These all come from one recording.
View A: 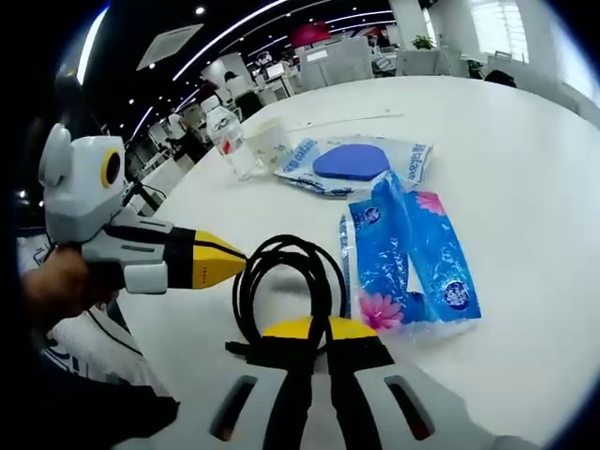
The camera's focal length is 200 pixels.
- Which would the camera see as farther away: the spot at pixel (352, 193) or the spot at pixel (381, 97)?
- The spot at pixel (381, 97) is farther.
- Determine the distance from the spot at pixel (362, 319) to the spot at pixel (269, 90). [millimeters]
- About 3969 millimetres apart.
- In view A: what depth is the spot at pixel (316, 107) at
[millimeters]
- 583 millimetres.
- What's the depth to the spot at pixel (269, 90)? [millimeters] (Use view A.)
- It's about 2962 millimetres away.
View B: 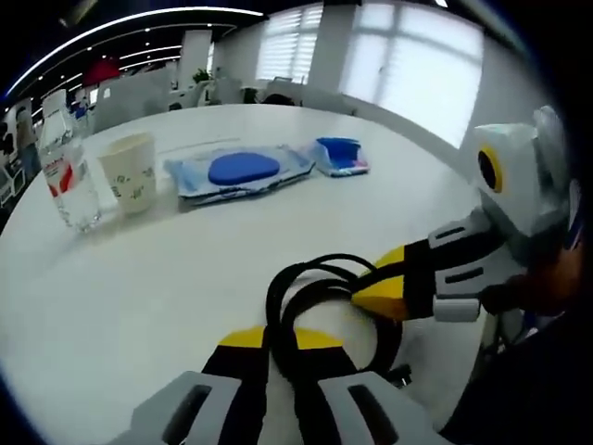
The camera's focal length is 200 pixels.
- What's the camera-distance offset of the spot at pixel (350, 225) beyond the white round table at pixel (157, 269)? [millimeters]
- It's 85 millimetres farther away.
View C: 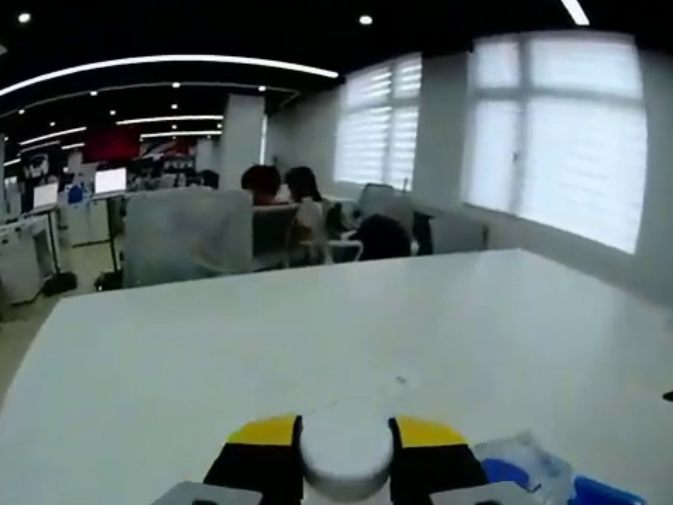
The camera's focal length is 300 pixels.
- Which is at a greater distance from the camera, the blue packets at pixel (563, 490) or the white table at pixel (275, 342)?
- the white table
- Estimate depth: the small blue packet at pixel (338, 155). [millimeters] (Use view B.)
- 360 millimetres from the camera.
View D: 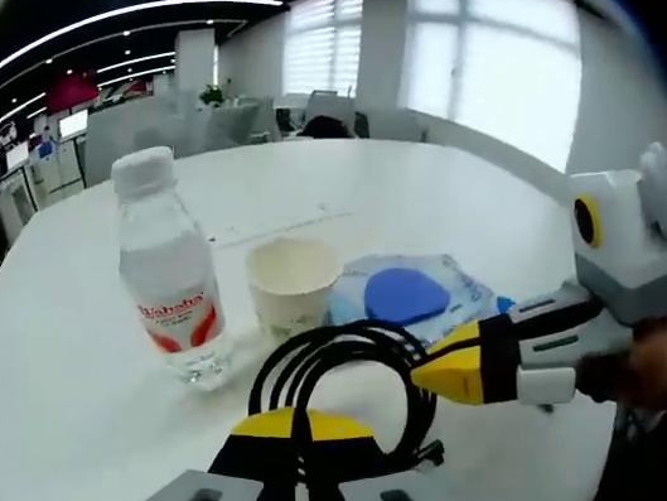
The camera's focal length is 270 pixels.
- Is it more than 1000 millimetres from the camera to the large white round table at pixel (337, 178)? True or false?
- false
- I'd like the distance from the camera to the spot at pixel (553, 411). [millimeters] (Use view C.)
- It's about 337 millimetres away.
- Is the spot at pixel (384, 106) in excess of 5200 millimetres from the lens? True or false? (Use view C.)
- false
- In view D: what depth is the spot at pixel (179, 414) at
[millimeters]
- Its depth is about 166 millimetres.
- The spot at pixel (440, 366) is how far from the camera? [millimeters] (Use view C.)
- It's 478 millimetres away.
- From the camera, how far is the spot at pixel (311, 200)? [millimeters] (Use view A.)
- Looks like 261 millimetres.
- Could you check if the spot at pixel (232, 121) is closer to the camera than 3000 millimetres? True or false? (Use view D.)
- true
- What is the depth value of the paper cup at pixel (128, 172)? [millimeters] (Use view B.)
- Somewhere near 146 millimetres.
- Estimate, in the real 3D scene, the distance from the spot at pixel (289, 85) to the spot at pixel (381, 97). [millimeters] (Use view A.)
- roughly 3582 millimetres
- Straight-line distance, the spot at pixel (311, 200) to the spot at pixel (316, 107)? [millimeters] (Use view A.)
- Somewhere around 494 millimetres.
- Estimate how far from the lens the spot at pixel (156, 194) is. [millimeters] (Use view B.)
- The camera is 221 millimetres from the spot at pixel (156, 194).
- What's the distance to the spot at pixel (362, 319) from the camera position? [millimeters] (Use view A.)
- It's about 136 millimetres away.
